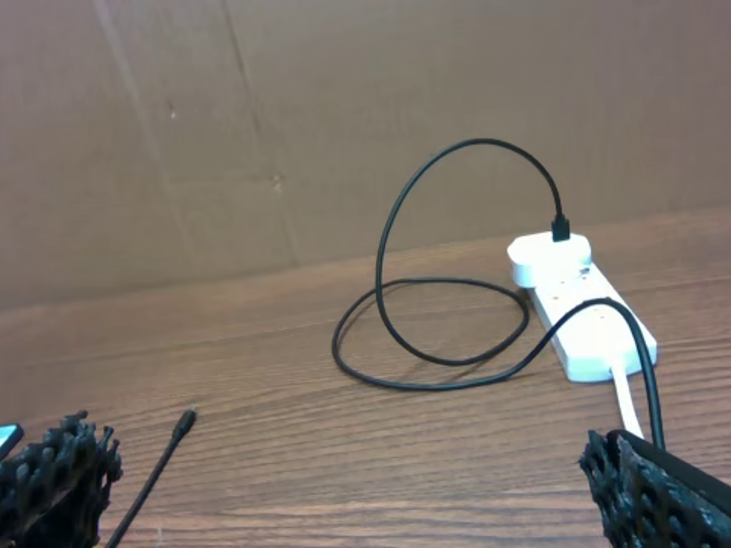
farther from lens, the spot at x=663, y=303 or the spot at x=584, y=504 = spot at x=663, y=303
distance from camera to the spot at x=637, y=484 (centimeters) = 8.2
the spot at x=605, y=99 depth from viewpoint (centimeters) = 54.4
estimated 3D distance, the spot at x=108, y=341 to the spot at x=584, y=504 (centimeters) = 51.9
